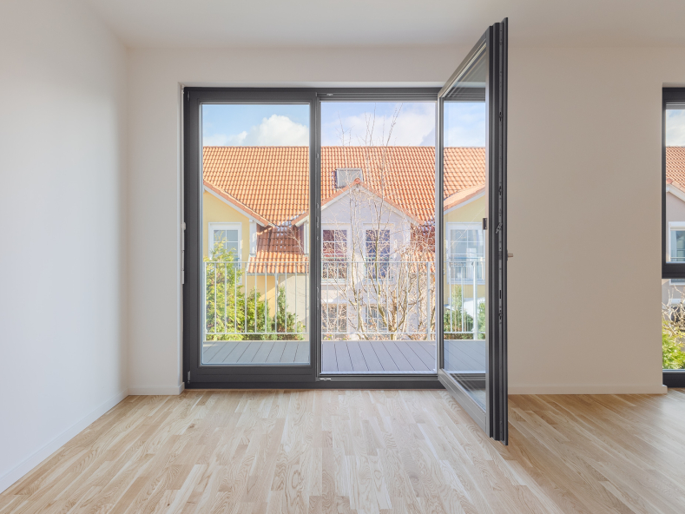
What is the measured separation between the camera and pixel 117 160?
301 centimetres

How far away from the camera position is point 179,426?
2.60 m

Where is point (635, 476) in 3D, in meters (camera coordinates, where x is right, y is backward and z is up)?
(1.30, -2.12, -0.97)

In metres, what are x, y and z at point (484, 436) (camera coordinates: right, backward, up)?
(0.76, -2.52, -0.97)

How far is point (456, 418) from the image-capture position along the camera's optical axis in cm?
281

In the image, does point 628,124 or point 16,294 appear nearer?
point 16,294

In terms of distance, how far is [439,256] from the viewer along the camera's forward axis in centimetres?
334

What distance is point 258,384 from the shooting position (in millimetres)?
3373

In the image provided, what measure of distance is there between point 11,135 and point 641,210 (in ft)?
12.6

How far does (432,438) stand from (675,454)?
117cm

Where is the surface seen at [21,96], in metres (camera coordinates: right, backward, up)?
(-1.46, -2.00, 0.73)

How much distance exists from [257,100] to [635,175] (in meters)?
2.76

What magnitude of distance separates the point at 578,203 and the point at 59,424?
3542mm

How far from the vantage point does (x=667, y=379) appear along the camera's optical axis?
11.7 feet

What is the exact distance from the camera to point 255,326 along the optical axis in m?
4.40

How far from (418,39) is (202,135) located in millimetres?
1703

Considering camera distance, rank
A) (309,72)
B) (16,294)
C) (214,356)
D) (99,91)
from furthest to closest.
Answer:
(214,356) > (309,72) > (99,91) > (16,294)

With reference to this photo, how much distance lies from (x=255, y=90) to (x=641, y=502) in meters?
3.23

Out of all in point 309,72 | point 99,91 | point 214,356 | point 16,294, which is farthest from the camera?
point 214,356

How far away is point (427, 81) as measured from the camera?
10.8ft

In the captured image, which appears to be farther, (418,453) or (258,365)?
(258,365)

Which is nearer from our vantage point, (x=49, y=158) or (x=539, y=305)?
(x=49, y=158)

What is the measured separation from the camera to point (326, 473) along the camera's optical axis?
6.81ft
